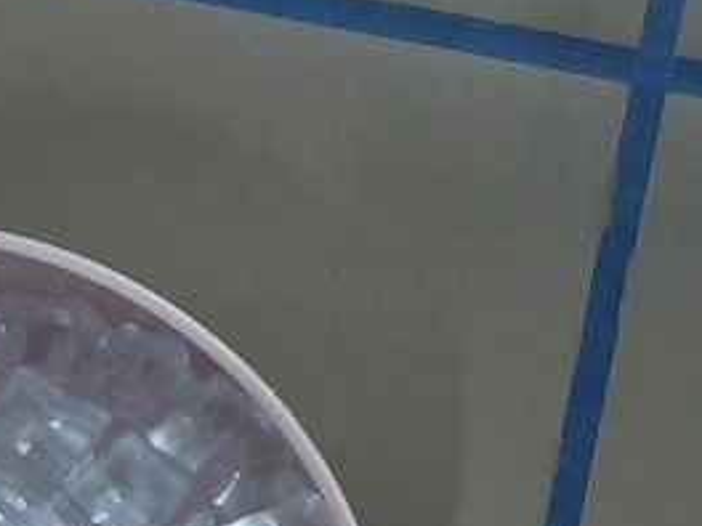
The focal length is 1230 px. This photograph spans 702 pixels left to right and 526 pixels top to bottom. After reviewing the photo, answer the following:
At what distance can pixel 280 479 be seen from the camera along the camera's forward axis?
285mm

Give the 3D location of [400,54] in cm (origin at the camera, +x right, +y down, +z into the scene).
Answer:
(1.4, -5.7, 34.4)

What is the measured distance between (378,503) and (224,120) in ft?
0.373

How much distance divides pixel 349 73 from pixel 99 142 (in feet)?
0.235

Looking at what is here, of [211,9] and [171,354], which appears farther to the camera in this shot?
[211,9]

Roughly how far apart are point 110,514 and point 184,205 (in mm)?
95

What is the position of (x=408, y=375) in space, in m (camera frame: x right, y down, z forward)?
(0.016, 0.031, 0.339)

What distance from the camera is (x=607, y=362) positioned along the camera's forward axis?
0.331 meters

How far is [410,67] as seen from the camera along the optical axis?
0.343 meters

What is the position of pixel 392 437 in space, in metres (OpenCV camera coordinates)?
(0.011, 0.048, 0.338)

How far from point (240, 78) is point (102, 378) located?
9.8 centimetres

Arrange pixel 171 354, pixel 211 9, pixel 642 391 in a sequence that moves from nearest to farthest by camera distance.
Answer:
pixel 171 354 < pixel 642 391 < pixel 211 9

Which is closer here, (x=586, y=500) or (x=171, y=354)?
(x=171, y=354)

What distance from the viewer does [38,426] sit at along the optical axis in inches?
11.56

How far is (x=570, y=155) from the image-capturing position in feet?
1.100

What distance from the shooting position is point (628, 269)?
1.087ft

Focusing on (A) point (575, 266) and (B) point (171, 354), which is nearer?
(B) point (171, 354)

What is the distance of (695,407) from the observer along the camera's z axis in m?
0.327

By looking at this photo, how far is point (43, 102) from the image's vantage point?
358 mm

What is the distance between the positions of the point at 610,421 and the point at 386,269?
0.244 feet

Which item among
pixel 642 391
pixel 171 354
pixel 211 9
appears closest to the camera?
pixel 171 354

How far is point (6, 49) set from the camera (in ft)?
1.182

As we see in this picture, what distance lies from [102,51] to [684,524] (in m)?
0.207
